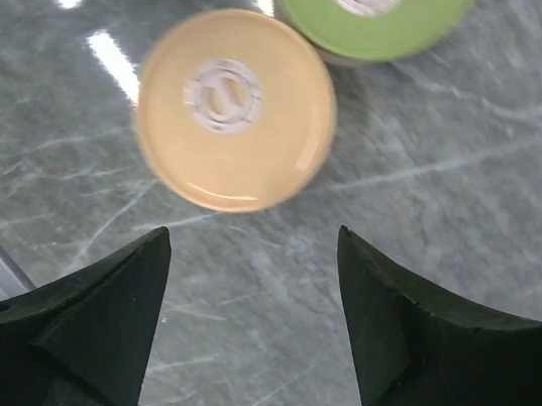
Input: Distance from camera: which is greater, point (56, 68) or point (292, 332)?
Output: Point (292, 332)
Input: Give me the range from the camera to point (489, 396). Measure in centimeters.
Output: 5.4 cm
Input: How far away does point (13, 303) sit from the point where this was shot, in centimeters?
Output: 8.1 cm
Input: Am I right that point (245, 385) is closer to the camera than point (159, 56), or not? (Y/N)
Output: N
Input: What distance separates point (168, 85) from the camera, in centimeters?
Output: 22.4 cm
